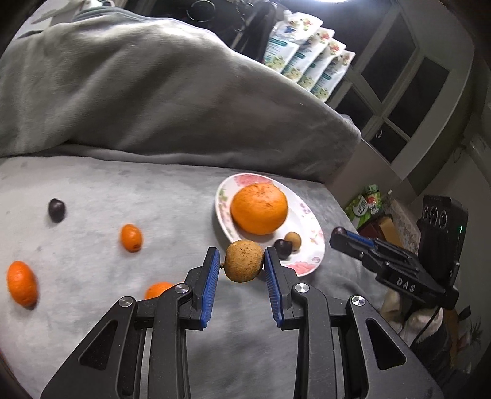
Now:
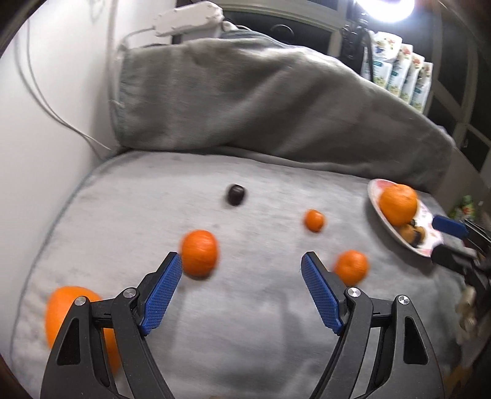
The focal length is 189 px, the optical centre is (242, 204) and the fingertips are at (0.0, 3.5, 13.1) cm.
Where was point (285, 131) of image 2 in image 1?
[126, 121]
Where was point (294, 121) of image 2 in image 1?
[135, 109]
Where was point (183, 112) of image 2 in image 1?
[29, 113]
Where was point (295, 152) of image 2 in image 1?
[138, 144]
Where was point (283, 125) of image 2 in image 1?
[122, 115]
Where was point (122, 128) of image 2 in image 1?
out of view
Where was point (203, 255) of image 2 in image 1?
[17, 290]
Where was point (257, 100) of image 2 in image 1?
[88, 91]
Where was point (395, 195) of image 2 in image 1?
[251, 199]
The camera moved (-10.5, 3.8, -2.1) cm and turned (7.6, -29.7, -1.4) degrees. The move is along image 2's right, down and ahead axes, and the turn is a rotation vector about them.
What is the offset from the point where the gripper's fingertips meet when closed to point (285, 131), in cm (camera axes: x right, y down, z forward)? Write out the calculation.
In image 1: (126, 121)
Lens distortion: too large to triangulate
Estimated depth ~ 30.2 cm
Right of the camera ~ 7.5 cm
Down from the camera ~ -12.5 cm
Offset = (right, down, depth) - fingertips = (7.5, -12.5, 30.2) - (0.0, 3.5, 13.1) = (7.5, -16.0, 17.1) cm
If I closed now, would that point be between the fingertips? no
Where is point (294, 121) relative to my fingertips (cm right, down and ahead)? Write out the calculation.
In image 1: (135, 109)
Lens distortion: too large to triangulate
Estimated depth ~ 28.7 cm
Right of the camera ~ 8.7 cm
Down from the camera ~ -13.9 cm
Offset = (right, down, depth) - fingertips = (8.7, -13.9, 28.7) - (0.0, 3.5, 13.1) = (8.7, -17.4, 15.6) cm
If I closed now, would that point be between the fingertips? no
